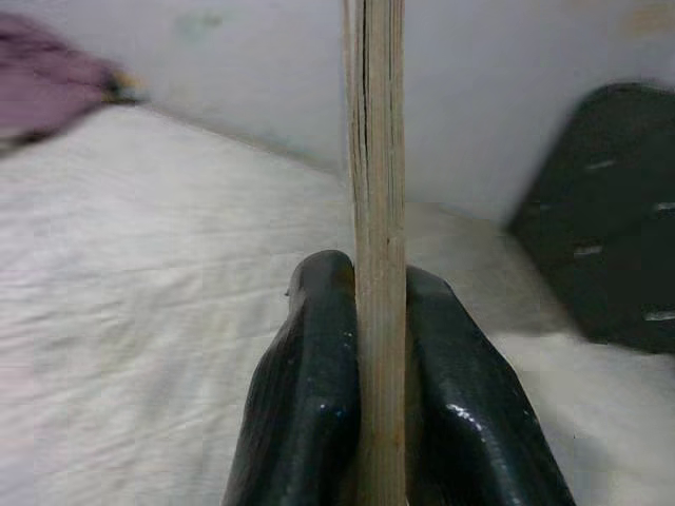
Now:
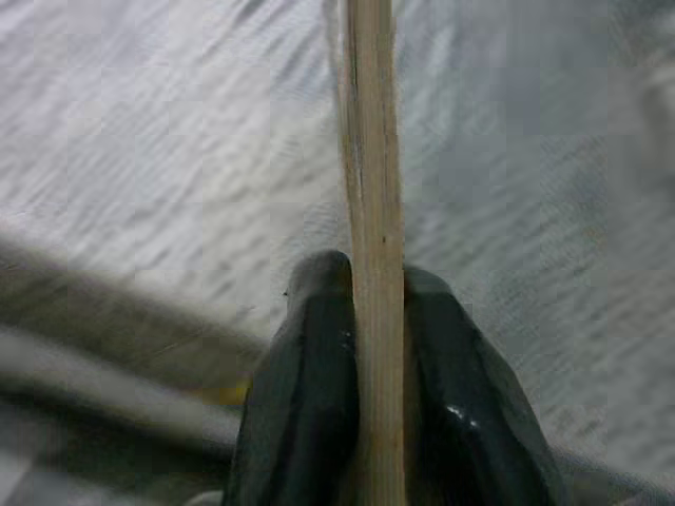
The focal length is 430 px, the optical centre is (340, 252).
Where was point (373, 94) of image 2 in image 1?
moved
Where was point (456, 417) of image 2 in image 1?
on the gripper
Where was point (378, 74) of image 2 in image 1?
moved
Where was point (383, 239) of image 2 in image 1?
moved
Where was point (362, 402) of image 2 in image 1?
on the gripper
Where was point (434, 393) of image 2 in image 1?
on the gripper
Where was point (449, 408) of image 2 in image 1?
on the gripper
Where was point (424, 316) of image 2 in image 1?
on the gripper
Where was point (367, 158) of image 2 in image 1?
moved
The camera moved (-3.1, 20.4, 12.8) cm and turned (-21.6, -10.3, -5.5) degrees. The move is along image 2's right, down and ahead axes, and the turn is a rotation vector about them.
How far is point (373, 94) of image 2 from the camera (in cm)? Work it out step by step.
Match in image 1: it moved, so can't triangulate
Depth ≈ 7.3 cm
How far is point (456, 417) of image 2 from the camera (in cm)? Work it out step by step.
Match in image 1: it moves with the camera, so can't triangulate
Depth ≈ 5.6 cm
